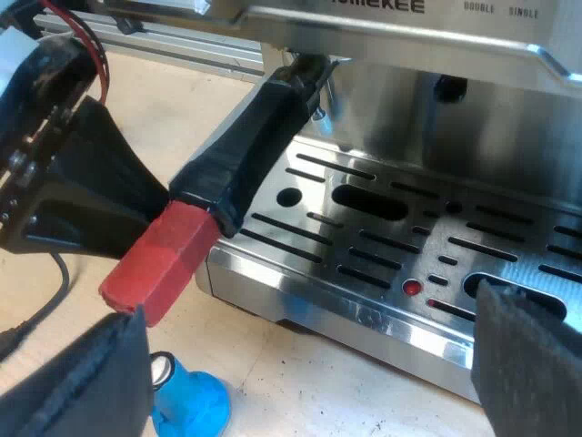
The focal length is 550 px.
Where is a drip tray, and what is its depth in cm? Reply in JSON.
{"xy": [368, 252], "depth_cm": 35.8}
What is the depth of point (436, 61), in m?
0.186
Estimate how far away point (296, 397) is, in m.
0.368
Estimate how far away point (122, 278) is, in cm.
20.2
